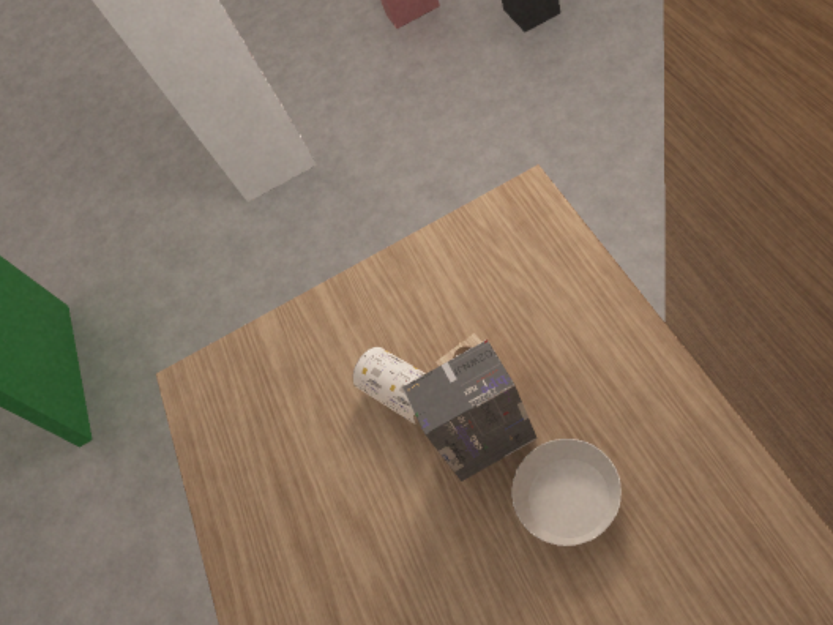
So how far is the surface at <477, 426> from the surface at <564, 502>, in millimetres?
156
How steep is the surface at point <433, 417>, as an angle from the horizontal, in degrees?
1
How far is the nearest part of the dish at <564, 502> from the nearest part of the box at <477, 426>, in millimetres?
24
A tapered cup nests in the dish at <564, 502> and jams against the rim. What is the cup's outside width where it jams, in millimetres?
129
